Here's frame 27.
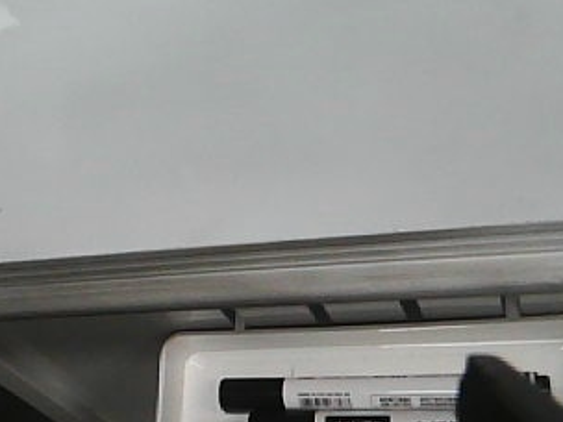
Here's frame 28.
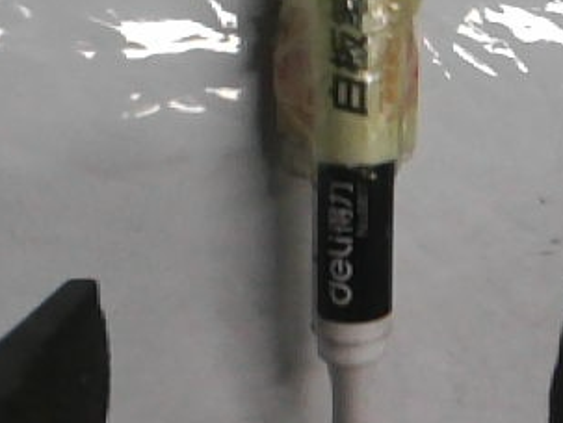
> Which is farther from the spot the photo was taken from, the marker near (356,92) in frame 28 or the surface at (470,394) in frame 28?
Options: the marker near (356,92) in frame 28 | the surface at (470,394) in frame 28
the surface at (470,394) in frame 28
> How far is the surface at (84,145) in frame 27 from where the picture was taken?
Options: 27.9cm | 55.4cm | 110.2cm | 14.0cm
27.9cm
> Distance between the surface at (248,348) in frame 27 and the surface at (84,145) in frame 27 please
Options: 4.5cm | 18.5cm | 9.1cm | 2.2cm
18.5cm
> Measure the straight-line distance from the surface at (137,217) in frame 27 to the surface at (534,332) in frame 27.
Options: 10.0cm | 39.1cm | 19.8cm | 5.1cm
19.8cm
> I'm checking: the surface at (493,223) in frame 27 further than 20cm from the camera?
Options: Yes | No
Yes
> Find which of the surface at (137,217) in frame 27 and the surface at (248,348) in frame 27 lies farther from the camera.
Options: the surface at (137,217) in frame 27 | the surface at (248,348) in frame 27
the surface at (248,348) in frame 27
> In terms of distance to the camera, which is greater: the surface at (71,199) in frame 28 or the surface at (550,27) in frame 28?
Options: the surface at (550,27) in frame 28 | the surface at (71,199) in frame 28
the surface at (550,27) in frame 28
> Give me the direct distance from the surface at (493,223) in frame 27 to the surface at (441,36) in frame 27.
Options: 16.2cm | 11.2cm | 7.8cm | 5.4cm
5.4cm
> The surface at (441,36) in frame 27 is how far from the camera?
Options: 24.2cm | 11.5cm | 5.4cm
24.2cm
